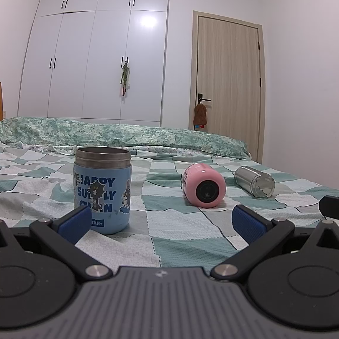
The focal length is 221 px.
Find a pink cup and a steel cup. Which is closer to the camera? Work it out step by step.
Pink cup: pixel (204, 186), depth ~ 41.6 cm
Steel cup: pixel (254, 181), depth ~ 48.8 cm
Comparison: 41.6 < 48.8
Answer: pink cup
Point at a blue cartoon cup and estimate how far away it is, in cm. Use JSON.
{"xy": [102, 190], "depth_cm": 26.8}
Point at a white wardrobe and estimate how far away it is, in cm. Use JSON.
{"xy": [101, 53], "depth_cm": 227.9}
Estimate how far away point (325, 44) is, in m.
1.37
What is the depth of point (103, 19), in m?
2.24
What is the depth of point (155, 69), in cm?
234.4
